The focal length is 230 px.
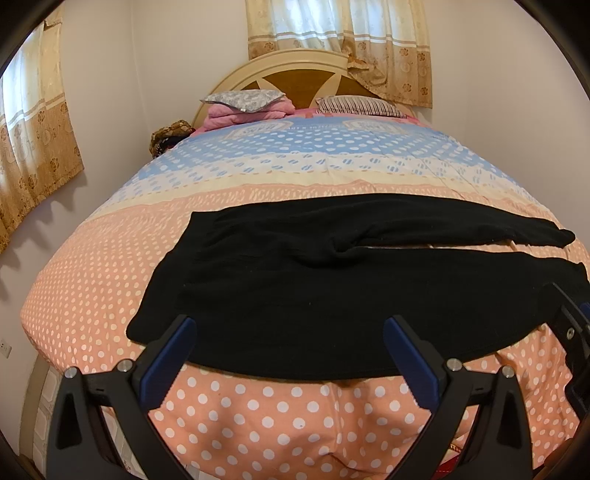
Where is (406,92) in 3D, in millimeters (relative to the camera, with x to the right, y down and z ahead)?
(952, -1281, 1292)

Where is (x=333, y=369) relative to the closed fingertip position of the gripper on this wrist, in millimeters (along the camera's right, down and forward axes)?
(39, 64, 43)

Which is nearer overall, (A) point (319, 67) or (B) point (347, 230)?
(B) point (347, 230)

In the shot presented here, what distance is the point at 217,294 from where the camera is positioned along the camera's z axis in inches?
9.62

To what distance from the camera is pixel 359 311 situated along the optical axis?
0.209 metres

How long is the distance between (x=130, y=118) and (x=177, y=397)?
2055 millimetres

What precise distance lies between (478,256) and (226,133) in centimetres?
116.0

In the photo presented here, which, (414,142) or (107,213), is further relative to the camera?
(414,142)

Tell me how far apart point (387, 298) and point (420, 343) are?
0.145 m

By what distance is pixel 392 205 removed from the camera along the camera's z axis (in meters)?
0.327

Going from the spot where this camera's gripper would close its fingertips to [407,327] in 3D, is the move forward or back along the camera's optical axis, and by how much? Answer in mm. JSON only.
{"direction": "back", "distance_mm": 41}

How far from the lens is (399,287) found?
22.0 centimetres

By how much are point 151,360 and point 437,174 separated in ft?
2.123

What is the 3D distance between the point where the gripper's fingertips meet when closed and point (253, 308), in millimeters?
106

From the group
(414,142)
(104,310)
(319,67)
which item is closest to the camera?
(104,310)

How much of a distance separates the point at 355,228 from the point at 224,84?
179.4 centimetres

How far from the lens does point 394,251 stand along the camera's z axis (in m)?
0.248

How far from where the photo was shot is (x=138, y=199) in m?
0.512

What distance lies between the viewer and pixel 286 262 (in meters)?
0.275

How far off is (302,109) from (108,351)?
1705mm

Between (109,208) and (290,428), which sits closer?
(290,428)

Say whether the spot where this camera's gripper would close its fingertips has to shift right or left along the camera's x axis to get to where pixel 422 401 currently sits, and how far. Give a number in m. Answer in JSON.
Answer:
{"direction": "right", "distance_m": 0.050}

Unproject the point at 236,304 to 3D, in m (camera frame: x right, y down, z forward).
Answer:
(-0.055, 0.054, 0.234)

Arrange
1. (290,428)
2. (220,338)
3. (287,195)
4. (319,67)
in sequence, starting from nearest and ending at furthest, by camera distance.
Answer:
(290,428), (220,338), (287,195), (319,67)

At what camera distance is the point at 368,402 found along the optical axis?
0.496ft

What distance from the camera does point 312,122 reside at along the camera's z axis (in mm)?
1011

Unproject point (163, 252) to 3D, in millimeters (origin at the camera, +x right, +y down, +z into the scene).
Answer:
(-200, -2, 326)
